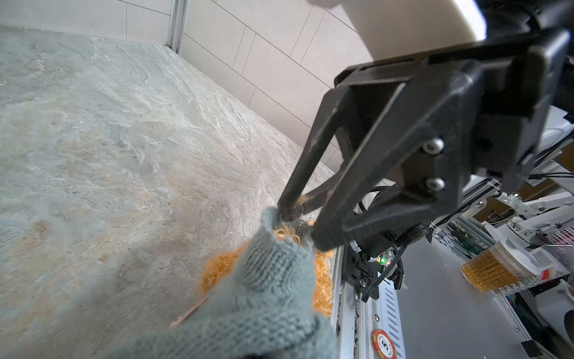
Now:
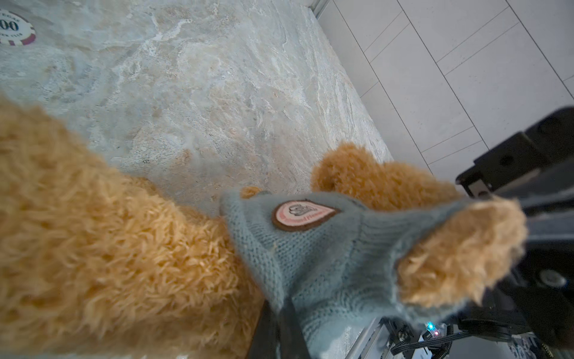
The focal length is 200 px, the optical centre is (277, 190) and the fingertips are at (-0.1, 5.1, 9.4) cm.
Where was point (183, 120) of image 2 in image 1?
[23, 190]
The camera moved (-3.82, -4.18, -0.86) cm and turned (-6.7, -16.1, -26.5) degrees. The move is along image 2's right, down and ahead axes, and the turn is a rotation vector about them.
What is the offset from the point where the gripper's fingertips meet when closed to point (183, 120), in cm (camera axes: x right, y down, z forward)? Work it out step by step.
In image 1: (23, 190)
Lens distortion: small
Corrected for the turn = (23, 190) rotated by (6.7, 16.1, 26.5) degrees = (151, 91)
Disparity in x = 151 − 183 = -32 px
Pixels from centre = 151 − 277 = -126 px
Depth = (focal length × move right − pixels from centre × move ahead) ÷ disparity = (200 × (-3.82) − (-126) × (-0.86)) ÷ (-32) = (-764 − 108.36) ÷ (-32) = -872.36 ÷ (-32) = 27.3 cm
Right of the camera ≈ -12.8 cm
Down from the camera ≈ -9.0 cm
From the fingertips = (right, down, depth) − fingertips = (-12.8, -9.0, 27.3) − (-0.1, 5.1, 9.4) = (-12.7, -14.1, 17.9) cm
Between the fingers? no
